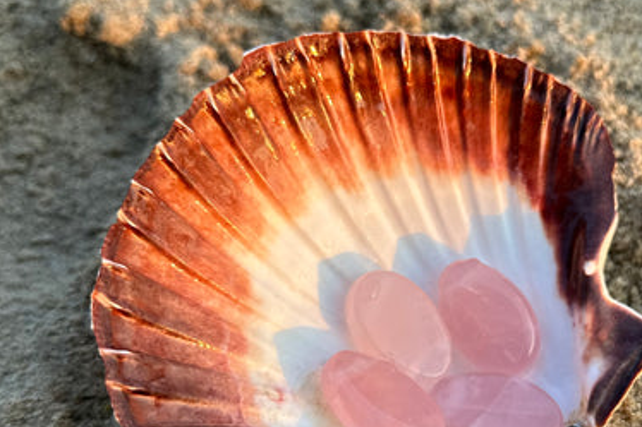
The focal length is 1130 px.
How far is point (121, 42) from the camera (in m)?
0.281
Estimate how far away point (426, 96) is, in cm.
24.9
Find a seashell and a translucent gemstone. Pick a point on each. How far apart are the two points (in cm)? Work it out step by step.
Seashell: at (333, 222), depth ≈ 25.1 cm
Translucent gemstone: at (500, 417), depth ≈ 22.3 cm
Gap in the image plane ≈ 5.3 cm
Depth gap = 25.1 - 22.3 = 2.8 cm
Total distance = sqrt(gap in the image plane^2 + depth gap^2) = sqrt(5.3^2 + 2.8^2) = 6.0 cm
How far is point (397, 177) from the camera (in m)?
0.253
